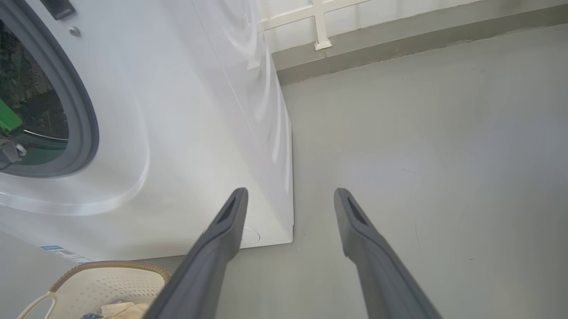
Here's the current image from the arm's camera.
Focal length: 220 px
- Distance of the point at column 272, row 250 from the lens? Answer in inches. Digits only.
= 17.6
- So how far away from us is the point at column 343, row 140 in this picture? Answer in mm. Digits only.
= 624
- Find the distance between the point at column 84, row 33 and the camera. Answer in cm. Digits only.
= 17.5
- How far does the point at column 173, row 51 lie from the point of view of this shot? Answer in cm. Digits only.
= 17.1
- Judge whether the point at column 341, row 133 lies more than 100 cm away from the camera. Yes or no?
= No.
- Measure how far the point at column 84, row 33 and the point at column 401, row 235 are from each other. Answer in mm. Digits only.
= 523
